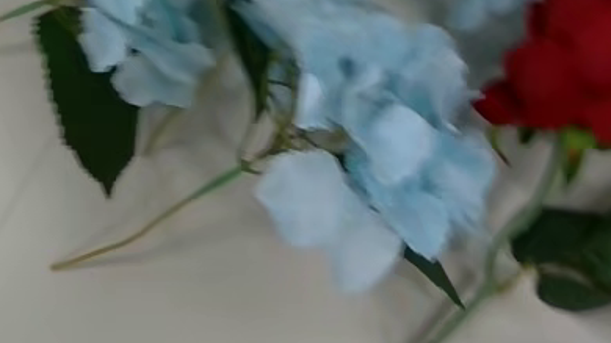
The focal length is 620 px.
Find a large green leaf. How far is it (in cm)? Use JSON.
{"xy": [102, 133], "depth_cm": 32.4}
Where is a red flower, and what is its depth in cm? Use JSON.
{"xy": [608, 60], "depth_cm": 23.2}
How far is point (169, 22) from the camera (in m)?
0.310
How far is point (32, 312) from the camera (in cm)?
40.0
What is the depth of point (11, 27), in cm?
40.8
